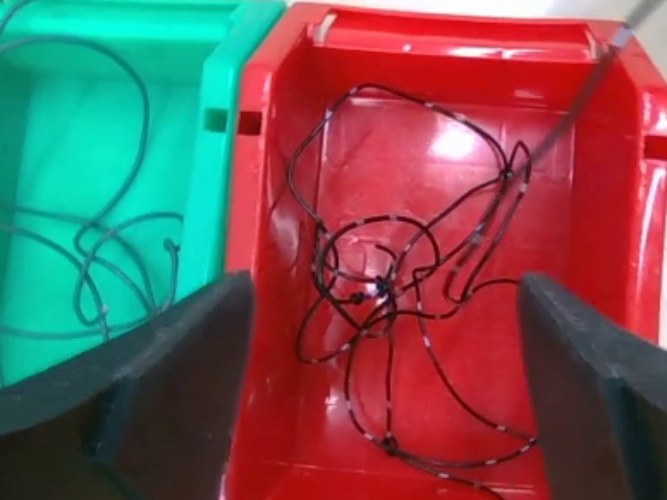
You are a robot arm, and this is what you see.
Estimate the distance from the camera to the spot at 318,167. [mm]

265

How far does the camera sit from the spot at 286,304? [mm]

224

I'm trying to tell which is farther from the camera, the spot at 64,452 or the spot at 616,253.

spot at 616,253

